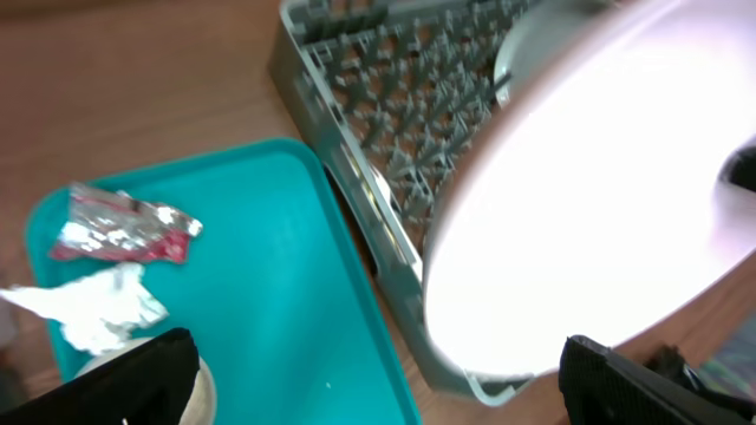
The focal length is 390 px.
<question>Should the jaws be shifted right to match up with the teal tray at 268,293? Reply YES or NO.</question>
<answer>NO</answer>
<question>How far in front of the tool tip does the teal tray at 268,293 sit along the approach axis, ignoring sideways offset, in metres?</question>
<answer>0.278 m</answer>
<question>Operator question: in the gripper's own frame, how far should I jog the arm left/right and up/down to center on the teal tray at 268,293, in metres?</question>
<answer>0.125 m left, 0.199 m down</answer>
